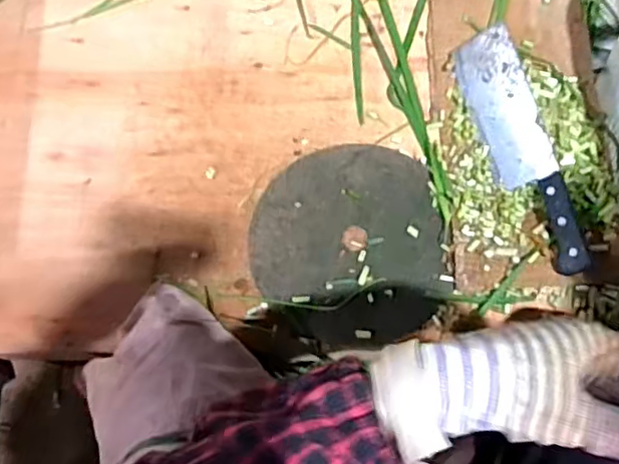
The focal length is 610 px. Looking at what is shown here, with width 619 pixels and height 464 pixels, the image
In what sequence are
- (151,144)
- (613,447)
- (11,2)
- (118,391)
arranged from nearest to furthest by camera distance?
1. (613,447)
2. (118,391)
3. (151,144)
4. (11,2)

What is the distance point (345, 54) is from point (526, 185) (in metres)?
0.247

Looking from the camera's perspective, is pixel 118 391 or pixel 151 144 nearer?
pixel 118 391

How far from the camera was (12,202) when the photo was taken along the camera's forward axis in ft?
2.163

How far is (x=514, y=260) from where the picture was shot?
0.578 meters

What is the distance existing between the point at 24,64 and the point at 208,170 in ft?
0.831

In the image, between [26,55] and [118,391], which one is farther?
[26,55]

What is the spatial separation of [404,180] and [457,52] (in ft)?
0.515

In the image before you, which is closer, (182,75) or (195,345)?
(195,345)

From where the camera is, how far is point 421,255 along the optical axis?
59.6 centimetres

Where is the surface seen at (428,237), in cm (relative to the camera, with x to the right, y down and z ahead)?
(11.9, 0.5, 60.0)

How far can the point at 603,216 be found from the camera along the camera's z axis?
1.894ft

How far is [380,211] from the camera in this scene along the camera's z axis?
2.025 ft

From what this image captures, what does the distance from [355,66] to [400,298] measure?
26.6 centimetres

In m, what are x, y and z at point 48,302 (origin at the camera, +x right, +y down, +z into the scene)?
(-0.254, 0.069, 0.619)

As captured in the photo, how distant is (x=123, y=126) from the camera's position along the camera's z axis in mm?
673

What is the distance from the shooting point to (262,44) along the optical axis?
0.697m

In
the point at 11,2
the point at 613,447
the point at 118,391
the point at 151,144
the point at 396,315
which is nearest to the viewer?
the point at 613,447

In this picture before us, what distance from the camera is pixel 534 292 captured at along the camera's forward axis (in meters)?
0.574

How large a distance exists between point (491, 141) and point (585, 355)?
0.354m

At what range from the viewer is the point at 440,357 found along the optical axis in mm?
320

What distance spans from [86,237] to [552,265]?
464 millimetres

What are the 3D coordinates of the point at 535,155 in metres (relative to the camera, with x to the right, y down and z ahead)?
(0.225, -0.076, 0.596)
